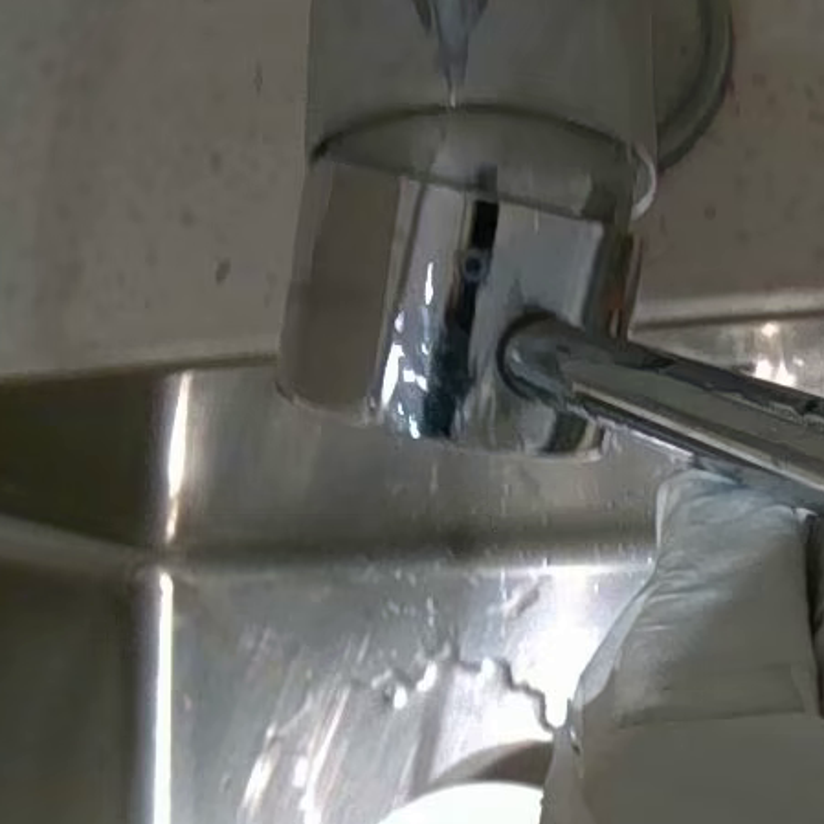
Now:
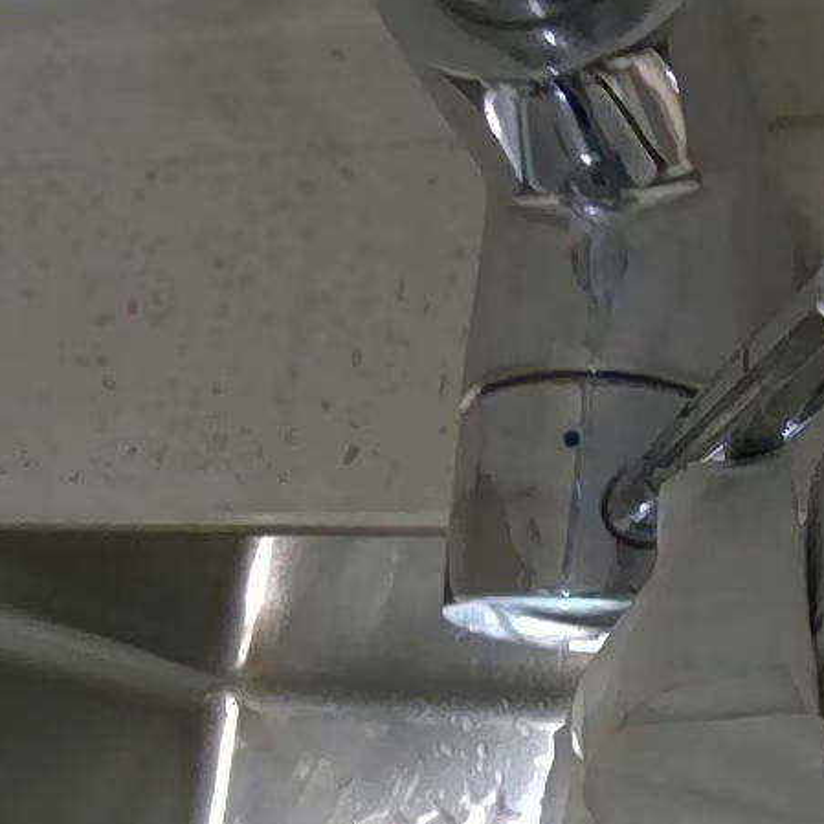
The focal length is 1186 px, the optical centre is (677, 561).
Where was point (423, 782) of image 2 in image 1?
[373, 643]
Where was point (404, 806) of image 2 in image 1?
[357, 669]
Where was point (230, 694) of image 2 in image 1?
[162, 569]
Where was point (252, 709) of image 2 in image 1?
[187, 583]
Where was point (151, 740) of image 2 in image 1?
[83, 623]
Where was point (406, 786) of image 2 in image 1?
[357, 648]
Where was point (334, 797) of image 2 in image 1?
[284, 667]
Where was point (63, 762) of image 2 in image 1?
out of view
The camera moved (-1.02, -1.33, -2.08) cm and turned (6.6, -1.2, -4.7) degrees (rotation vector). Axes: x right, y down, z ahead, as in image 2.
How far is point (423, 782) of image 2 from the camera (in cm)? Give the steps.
Match in image 1: (373, 643)
Lens distortion: small
Without the rotation = (373, 643) rotated by (-6.6, 1.2, 4.7) degrees = (384, 756)
Shift in x = 384 - 423 = -39 px
Pixels from centre = 384 - 677 = -293 px
Depth = (focal length × move right - pixels from centre × move ahead) / shift = (1186 × (-1.02) - (-293) × (-2.08)) / (-39) = (-1209.72 - 609.44) / (-39) = -1819.16 / (-39) = 46.6 cm
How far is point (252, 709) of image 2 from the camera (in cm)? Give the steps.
Match in image 1: (187, 583)
Lens distortion: small
Without the rotation = (187, 583) rotated by (-6.6, 1.2, 4.7) degrees = (207, 680)
Shift in x = 207 - 252 = -45 px
Pixels from centre = 207 - 677 = -470 px
Depth = (focal length × move right - pixels from centre × move ahead) / shift = (1186 × (-1.02) - (-470) × (-2.08)) / (-45) = (-1209.72 - 977.6) / (-45) = -2187.32 / (-45) = 48.6 cm
